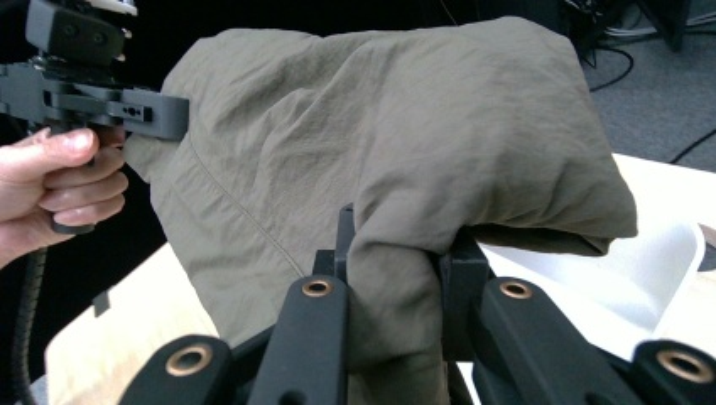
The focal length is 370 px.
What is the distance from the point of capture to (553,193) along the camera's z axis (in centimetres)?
8.0

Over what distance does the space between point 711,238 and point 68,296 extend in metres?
1.389

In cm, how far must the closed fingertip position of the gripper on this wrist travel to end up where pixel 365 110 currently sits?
3.8

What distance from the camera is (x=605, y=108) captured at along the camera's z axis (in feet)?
4.644

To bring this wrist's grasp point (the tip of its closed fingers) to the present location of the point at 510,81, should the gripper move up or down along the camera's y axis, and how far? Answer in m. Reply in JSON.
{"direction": "up", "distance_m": 0.036}

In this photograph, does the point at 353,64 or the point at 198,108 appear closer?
the point at 353,64

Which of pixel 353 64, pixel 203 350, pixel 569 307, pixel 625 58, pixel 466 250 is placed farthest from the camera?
pixel 625 58

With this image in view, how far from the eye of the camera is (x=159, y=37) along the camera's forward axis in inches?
39.52

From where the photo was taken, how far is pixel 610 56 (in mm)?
1602

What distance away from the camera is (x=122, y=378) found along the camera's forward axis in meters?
0.411

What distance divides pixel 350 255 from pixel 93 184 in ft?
0.843

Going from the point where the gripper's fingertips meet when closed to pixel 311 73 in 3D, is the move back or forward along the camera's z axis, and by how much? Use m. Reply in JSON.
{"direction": "forward", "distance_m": 0.049}

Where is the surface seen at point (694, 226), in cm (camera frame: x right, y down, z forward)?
(17.9, 1.3, 19.3)

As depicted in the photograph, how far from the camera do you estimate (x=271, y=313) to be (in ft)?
0.395

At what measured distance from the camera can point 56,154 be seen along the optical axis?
0.715ft

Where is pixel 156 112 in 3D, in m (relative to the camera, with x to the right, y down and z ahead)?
(-0.111, -0.050, 0.202)

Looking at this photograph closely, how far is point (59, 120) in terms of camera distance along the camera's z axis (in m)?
0.208

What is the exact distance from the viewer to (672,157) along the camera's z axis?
3.825 ft

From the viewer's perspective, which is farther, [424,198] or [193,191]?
[193,191]

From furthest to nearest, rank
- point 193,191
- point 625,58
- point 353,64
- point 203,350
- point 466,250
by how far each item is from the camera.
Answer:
point 625,58, point 193,191, point 353,64, point 466,250, point 203,350

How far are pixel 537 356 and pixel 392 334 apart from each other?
2.8cm

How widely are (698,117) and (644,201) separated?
1432 millimetres

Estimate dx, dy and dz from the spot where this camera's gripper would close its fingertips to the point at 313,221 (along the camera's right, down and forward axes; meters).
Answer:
(-0.024, 0.000, 0.016)

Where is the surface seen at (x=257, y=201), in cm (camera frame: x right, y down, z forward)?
(-4.2, 0.0, 15.5)

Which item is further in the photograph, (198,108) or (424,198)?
(198,108)

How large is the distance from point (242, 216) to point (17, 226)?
0.207m

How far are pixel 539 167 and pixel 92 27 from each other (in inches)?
11.90
